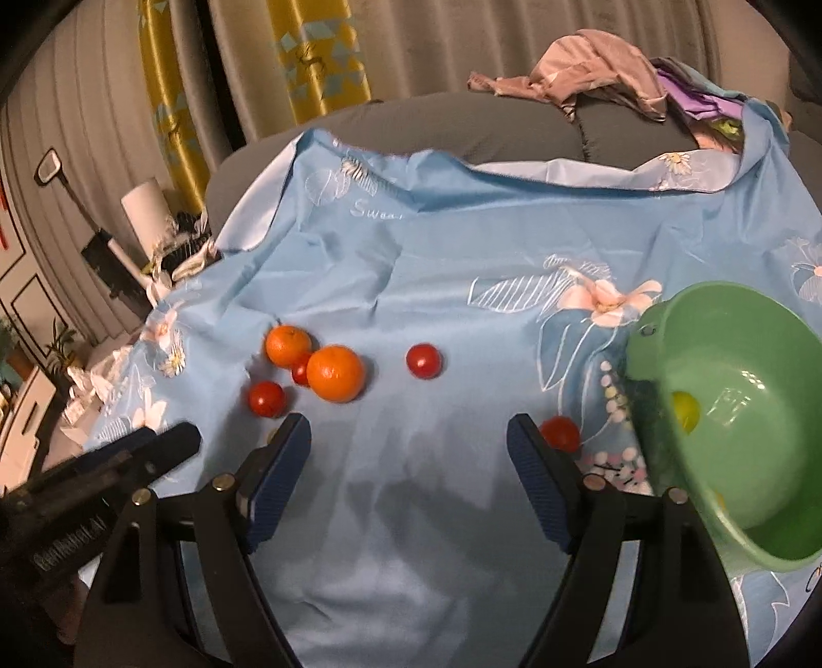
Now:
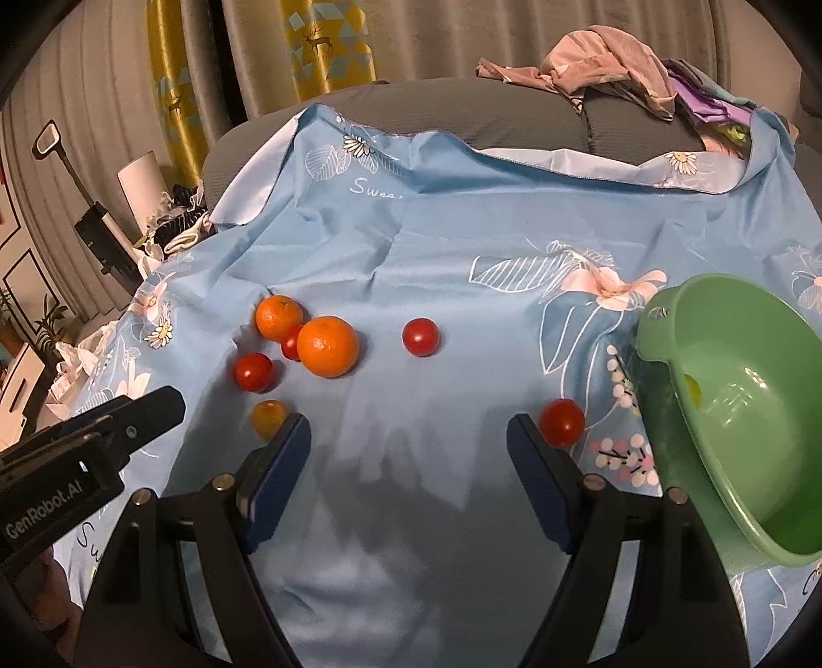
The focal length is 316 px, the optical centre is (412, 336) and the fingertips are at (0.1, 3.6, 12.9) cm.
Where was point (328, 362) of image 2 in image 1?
[336, 389]
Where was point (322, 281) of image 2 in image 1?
[328, 309]
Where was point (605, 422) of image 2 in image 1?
[599, 437]
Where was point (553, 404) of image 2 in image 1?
[550, 421]
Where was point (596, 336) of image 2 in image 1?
[591, 353]
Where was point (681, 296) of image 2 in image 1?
[671, 312]
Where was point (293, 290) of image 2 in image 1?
[300, 318]
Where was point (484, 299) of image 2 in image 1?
[483, 321]
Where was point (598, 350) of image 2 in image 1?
[592, 367]
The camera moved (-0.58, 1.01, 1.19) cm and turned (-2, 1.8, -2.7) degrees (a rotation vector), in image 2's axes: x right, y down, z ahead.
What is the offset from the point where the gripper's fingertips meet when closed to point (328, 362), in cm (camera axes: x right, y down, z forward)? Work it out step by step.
Same point in image 1: (336, 389)
Lens distortion: too large to triangulate
Depth ~ 20.9 cm
Right of the camera ~ -5.8 cm
Down from the camera ~ 1.8 cm
Offset = (right, down, depth) - fingertips = (-5.8, 1.8, 20.9) - (0.1, 3.6, 12.9) = (-5.9, -1.8, 8.0) cm
Between the fingers? no
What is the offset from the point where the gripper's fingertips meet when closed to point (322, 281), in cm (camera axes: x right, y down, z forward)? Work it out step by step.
Same point in image 1: (328, 309)
Lens distortion: too large to triangulate
Depth ~ 26.6 cm
Right of the camera ~ -7.9 cm
Down from the camera ~ -4.8 cm
Offset = (right, down, depth) - fingertips = (-7.9, -4.8, 26.6) - (0.1, 3.6, 12.9) = (-8.0, -8.4, 13.7) cm
Between the fingers? no
